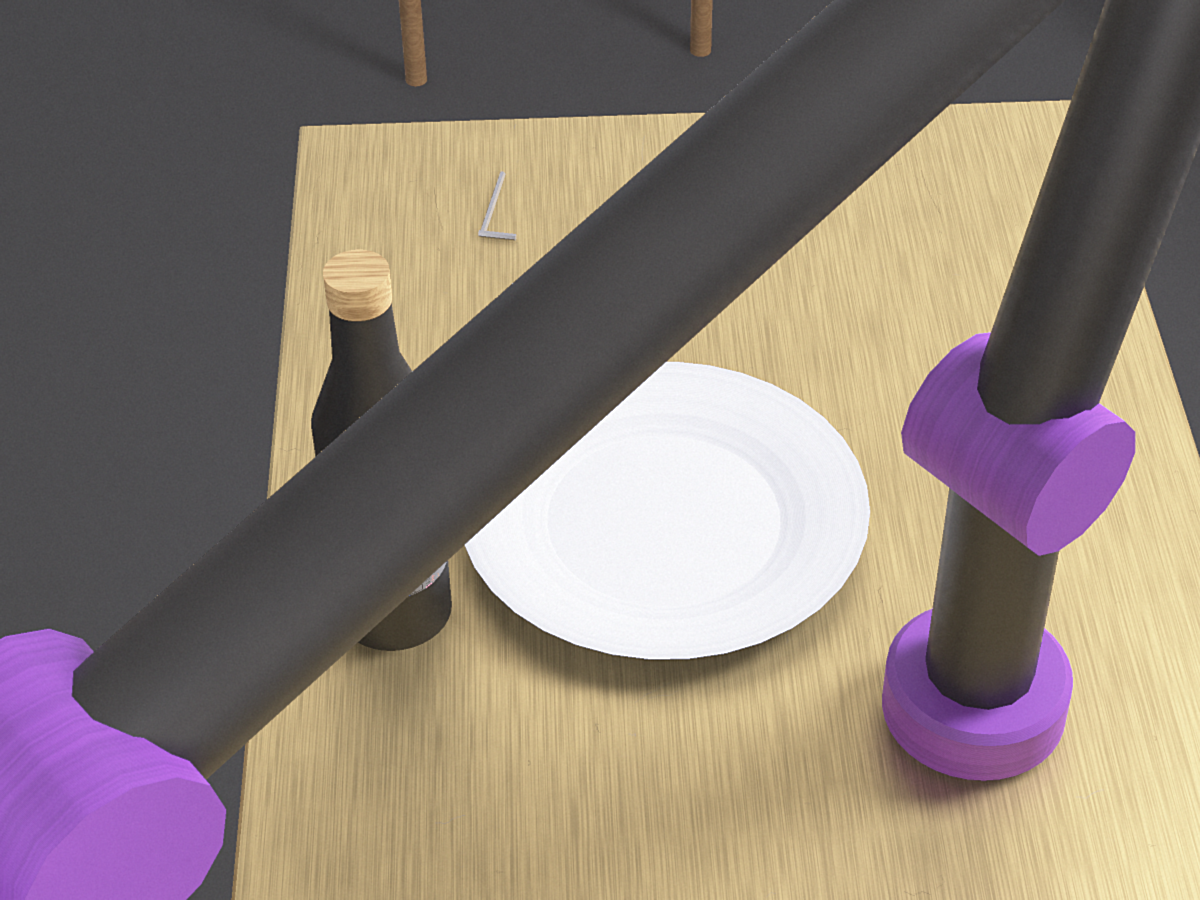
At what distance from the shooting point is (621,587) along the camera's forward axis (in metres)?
1.190

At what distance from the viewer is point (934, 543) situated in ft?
3.987

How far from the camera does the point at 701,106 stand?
2926mm

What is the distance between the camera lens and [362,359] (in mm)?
1042

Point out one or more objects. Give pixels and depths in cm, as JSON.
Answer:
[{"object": "plate", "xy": [683, 521], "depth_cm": 122.3}]

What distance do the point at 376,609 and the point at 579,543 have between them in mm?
510

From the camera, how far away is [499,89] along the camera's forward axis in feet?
9.702

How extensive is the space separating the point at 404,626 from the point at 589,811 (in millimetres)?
141

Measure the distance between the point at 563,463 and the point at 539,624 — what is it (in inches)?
5.04

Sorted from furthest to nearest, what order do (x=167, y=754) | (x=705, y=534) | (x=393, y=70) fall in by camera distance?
(x=393, y=70)
(x=705, y=534)
(x=167, y=754)

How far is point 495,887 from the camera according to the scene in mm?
1064

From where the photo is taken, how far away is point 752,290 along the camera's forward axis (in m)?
1.363

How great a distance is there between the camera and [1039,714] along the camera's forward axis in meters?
1.088

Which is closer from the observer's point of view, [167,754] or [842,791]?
[167,754]

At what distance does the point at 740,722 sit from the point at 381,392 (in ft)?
0.816

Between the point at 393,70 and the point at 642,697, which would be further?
the point at 393,70

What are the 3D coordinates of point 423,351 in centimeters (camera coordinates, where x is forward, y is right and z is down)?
(132.8, -10.4, -5.8)

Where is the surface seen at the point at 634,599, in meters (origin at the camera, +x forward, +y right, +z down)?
(1.184, 0.018, 0.078)
